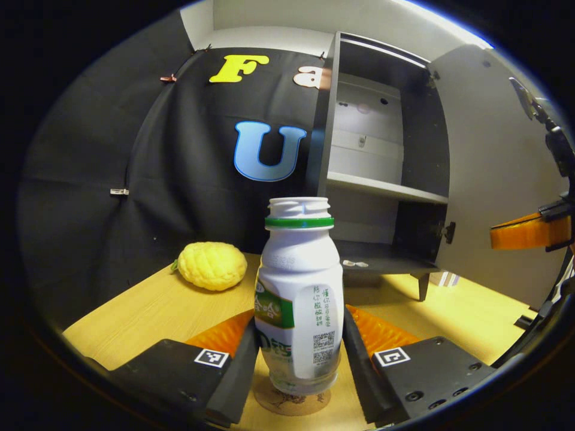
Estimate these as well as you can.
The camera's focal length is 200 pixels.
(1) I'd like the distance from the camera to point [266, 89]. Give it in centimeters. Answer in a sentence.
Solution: The distance between the lens and point [266, 89] is 77.6 cm.
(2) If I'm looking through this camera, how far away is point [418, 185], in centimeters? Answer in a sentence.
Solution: Looking through the camera, point [418, 185] is about 52.4 cm away.
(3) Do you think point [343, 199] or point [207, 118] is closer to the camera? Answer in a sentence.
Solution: Of the two, point [343, 199] and point [207, 118], the one nearest the camera is point [343, 199].
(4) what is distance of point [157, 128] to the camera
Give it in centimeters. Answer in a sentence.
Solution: Point [157, 128] sits 69.9 cm from the camera.
